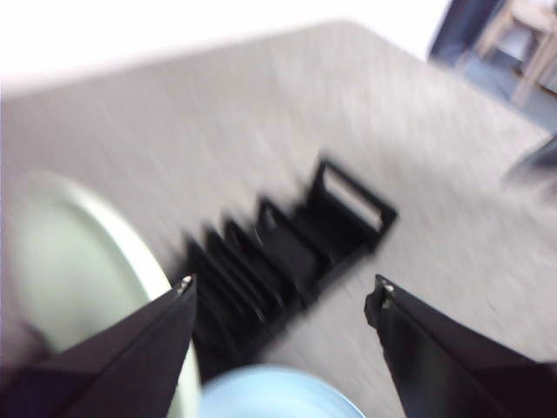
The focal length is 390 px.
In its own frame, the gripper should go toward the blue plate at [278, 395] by 0.6 centimetres left and 21.2 centimetres down.
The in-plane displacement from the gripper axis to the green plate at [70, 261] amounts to 16.2 centimetres left and 7.0 centimetres down.
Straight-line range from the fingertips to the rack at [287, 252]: 30.7 centimetres.
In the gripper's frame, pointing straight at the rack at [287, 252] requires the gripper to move down.
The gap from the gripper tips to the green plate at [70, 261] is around 23.3 centimetres.
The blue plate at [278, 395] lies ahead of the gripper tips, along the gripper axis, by 16.3 centimetres.
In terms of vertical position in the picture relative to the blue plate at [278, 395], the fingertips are further up.
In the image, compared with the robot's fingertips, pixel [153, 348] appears lower.
